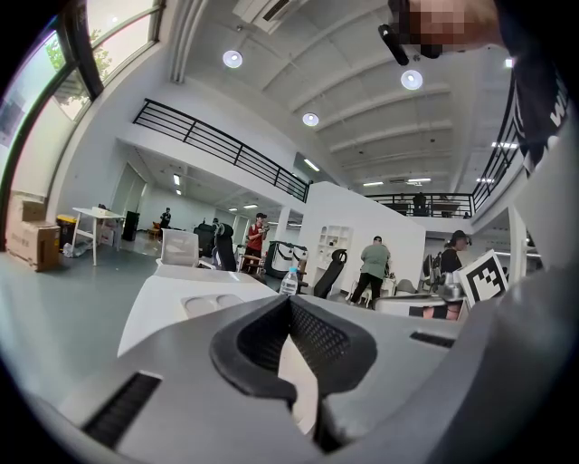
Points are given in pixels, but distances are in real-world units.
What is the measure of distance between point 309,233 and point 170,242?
13.606 ft

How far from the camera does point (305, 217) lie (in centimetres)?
526.5

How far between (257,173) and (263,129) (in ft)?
5.292

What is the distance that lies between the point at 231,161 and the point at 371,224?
426.8cm

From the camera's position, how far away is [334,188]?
455.1 cm

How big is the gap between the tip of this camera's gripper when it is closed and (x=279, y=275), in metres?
3.809

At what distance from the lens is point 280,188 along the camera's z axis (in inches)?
178.74

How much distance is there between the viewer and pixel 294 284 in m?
0.499

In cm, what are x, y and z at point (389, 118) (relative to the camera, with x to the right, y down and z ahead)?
(397.4, -433.1, 365.3)

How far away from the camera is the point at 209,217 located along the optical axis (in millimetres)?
5825

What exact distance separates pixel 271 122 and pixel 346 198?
3.703 m

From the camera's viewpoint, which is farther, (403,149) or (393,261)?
(403,149)

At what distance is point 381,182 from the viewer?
6.843 meters

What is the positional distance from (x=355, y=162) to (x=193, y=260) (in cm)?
811.9

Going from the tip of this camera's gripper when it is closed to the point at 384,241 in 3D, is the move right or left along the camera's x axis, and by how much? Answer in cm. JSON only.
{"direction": "right", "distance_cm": 243.9}

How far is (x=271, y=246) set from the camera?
3.958 m

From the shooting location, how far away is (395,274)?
263.2cm

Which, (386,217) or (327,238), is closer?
(386,217)

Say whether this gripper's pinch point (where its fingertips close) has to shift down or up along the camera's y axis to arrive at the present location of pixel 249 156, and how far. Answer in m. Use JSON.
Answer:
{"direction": "up", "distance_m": 2.285}

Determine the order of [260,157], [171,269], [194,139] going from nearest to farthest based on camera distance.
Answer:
[171,269] < [194,139] < [260,157]

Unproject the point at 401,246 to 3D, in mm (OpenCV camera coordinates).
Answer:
(2741, 433, 2705)

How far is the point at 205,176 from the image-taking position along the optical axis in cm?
367.8

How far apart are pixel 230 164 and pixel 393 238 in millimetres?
4664

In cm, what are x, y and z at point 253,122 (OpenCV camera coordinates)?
(-109.5, -344.0, 366.9)

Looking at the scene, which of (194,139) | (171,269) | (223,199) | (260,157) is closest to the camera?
(171,269)

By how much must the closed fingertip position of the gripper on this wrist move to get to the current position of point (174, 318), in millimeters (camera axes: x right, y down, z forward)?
(-365, 229, 196)

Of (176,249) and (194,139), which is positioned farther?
(194,139)
